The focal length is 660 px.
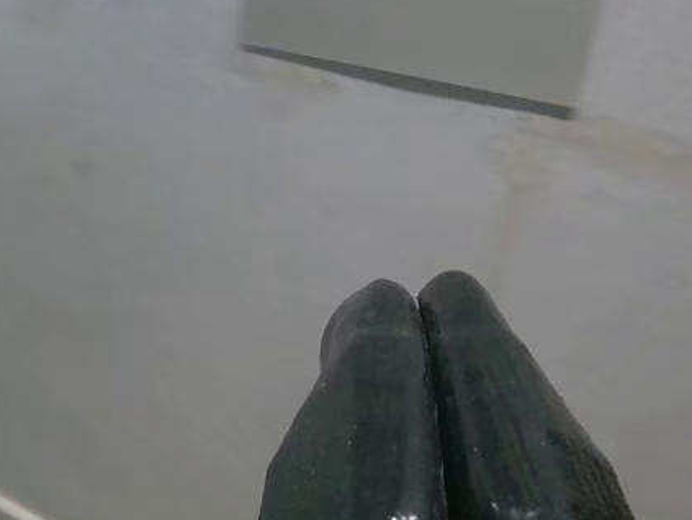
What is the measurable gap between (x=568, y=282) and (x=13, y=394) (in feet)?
2.44

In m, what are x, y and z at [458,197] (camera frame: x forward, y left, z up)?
(0.553, -0.093, 0.052)

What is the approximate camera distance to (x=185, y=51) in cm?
62.8

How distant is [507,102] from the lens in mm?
512

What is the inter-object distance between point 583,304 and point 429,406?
0.50 m

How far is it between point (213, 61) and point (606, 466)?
606 millimetres

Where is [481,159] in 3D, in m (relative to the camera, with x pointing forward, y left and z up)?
(0.534, -0.108, 0.080)

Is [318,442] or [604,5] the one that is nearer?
[318,442]

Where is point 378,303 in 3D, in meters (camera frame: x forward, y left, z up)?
(0.085, -0.004, -0.005)

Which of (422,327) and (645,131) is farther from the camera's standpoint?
(645,131)

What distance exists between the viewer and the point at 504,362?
0.07 m

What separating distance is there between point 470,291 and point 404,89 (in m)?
0.48

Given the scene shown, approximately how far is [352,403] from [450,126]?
0.49 m

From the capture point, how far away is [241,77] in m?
0.61

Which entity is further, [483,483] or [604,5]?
[604,5]

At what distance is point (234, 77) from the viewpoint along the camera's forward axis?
613mm

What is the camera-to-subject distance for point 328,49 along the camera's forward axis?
22.20 inches

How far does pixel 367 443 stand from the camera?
6.1 cm

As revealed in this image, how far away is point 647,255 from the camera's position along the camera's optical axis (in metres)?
0.50

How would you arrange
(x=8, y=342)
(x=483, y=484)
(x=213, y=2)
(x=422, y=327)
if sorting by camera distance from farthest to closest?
(x=8, y=342)
(x=213, y=2)
(x=422, y=327)
(x=483, y=484)

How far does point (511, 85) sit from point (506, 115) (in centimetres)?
2.2

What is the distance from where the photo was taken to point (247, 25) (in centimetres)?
59.0

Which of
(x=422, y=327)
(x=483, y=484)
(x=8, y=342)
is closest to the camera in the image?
(x=483, y=484)
